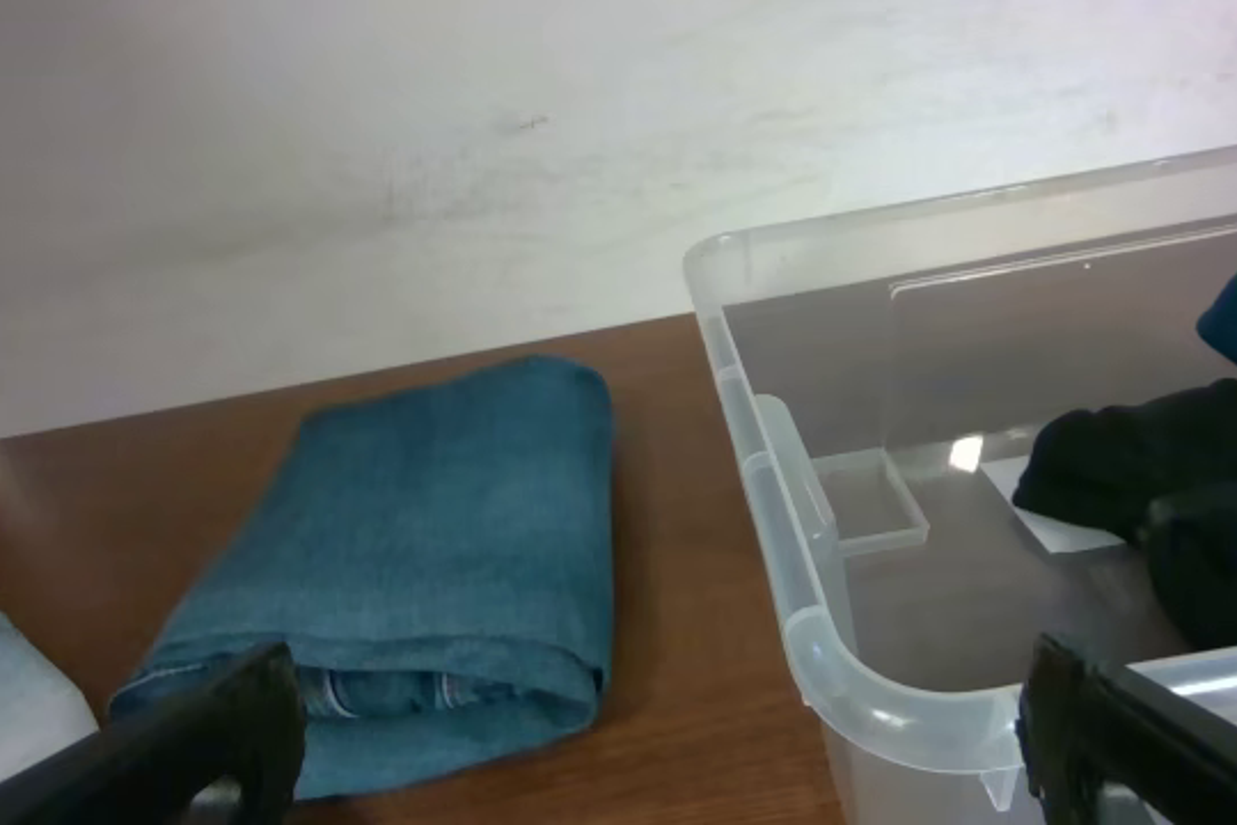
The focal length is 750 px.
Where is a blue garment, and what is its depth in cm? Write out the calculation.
Location: (415, 562)
Edges: (153, 651), (610, 534)
Size in the image = sqrt((610 - 153)^2 + (651 - 534)^2) = 472 px
Physical size: about 19.0 cm
Distance from the camera = focal length * physical size / size in the image = 750 * 19.0 / 472 = 30.2 cm
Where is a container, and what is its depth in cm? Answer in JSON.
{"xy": [919, 324], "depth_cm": 37.4}
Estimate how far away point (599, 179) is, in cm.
57.3
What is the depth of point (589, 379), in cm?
44.6
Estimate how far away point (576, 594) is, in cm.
30.3
